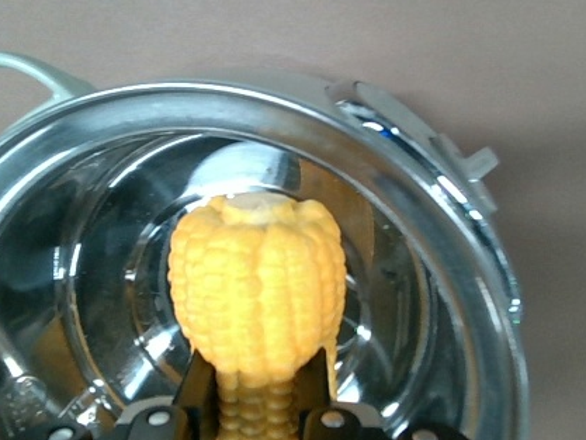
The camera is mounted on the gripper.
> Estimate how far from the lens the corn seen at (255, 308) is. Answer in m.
0.141 m
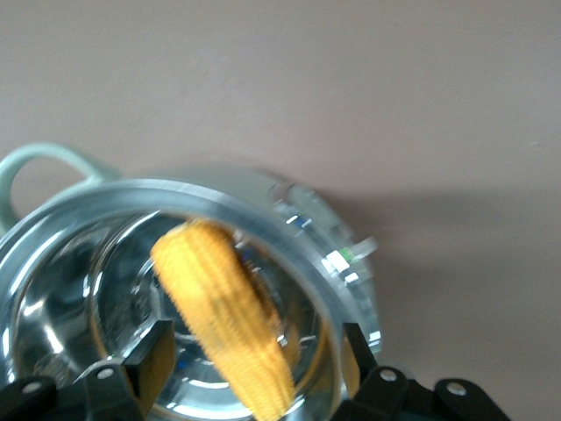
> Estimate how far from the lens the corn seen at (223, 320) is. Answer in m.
0.222 m
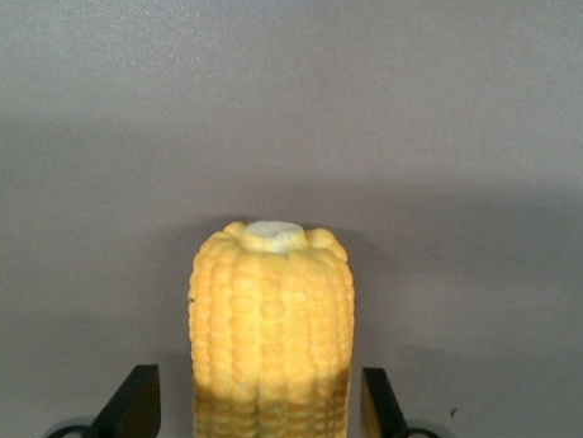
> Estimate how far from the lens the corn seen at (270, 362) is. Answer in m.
0.134 m
